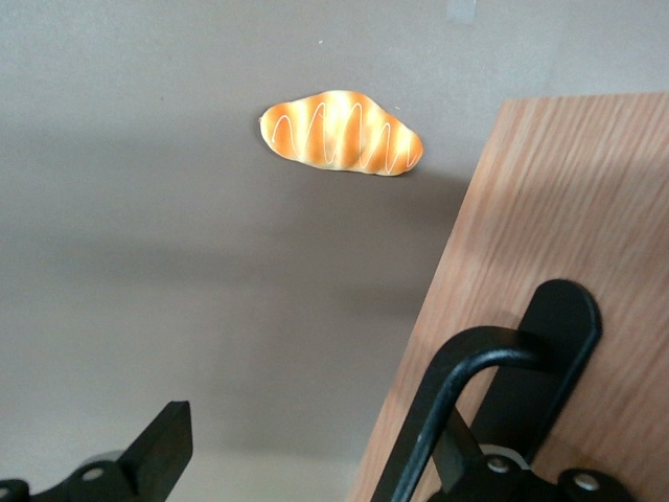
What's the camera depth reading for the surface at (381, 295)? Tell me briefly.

Looks like 40.5 cm.

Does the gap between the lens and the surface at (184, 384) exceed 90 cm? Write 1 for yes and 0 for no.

0

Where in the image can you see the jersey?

I can't see the jersey here.

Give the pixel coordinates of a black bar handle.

(435, 391)

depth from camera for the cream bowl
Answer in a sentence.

I'd need a view that shows the cream bowl, and this one doesn't.

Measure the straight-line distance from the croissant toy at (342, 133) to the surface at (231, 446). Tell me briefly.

Roughly 35.5 cm in a straight line.

